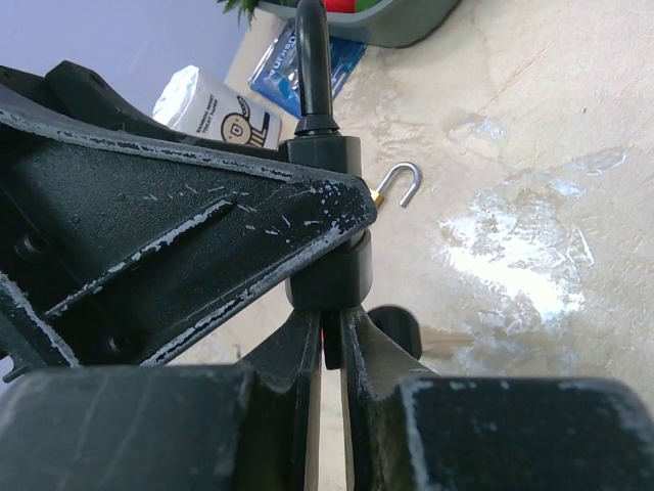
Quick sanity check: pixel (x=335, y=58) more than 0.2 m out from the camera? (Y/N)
Y
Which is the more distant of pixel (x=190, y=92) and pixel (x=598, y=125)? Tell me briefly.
Pixel (x=190, y=92), by depth.
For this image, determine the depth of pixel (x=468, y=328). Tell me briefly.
Looks like 0.254 m.
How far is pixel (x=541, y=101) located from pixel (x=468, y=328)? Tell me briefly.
About 0.158 m, straight-line.
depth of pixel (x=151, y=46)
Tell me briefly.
Its depth is about 0.583 m.
